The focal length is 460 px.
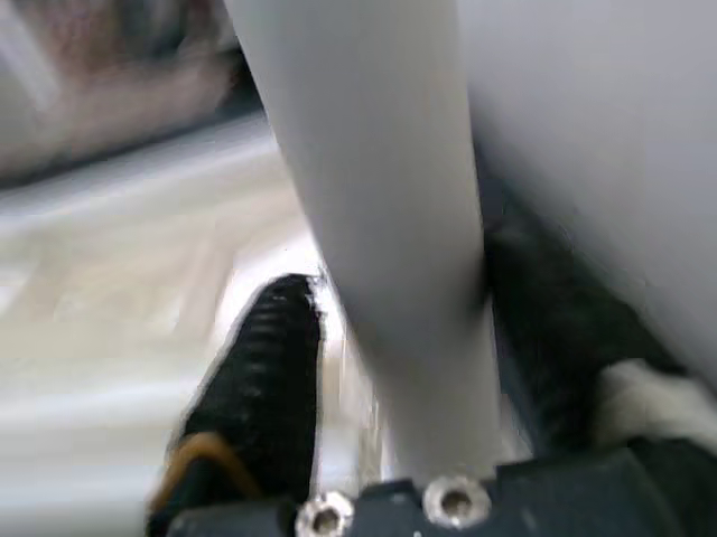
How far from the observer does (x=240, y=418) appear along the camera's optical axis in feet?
0.213

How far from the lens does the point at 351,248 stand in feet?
0.257

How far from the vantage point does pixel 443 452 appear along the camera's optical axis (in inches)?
4.08

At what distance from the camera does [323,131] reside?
0.224ft

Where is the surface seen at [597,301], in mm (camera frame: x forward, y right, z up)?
(72, 38, -6)

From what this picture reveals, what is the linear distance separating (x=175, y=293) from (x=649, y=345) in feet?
0.932

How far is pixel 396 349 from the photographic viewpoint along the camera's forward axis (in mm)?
89

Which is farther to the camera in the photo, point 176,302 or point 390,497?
point 176,302

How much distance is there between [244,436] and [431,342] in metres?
0.039

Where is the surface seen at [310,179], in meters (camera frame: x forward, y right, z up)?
(0.074, -0.008, 0.014)

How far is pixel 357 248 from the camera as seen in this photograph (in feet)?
0.256

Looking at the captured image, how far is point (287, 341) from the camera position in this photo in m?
0.081

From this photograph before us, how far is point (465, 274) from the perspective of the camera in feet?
0.276

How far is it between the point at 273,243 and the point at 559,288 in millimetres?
280

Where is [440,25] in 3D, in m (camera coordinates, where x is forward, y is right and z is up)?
(0.065, 0.012, 0.035)

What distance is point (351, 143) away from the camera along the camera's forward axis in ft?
0.225

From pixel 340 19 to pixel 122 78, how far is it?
0.976m

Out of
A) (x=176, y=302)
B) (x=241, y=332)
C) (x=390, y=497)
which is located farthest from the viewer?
(x=176, y=302)

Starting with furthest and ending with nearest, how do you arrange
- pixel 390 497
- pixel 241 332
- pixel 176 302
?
pixel 176 302, pixel 241 332, pixel 390 497

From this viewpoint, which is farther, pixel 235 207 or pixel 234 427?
pixel 235 207

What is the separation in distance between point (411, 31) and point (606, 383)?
58 millimetres

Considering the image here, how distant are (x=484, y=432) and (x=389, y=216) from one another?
0.062 m
